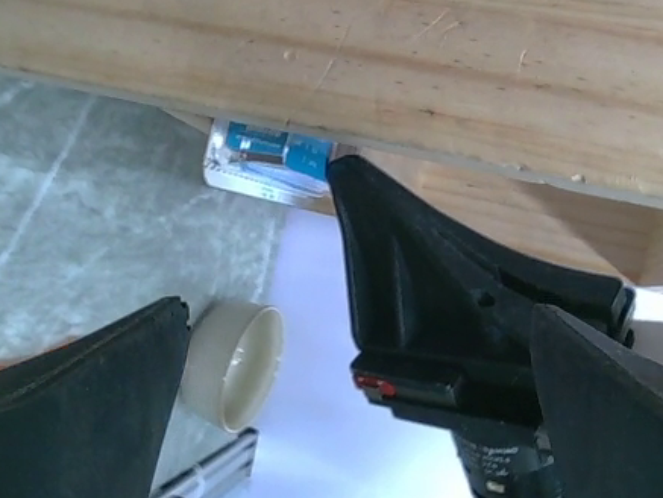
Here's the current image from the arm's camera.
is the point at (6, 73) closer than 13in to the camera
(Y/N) Y
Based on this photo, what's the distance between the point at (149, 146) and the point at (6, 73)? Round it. about 12in
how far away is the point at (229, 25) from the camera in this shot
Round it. about 7in
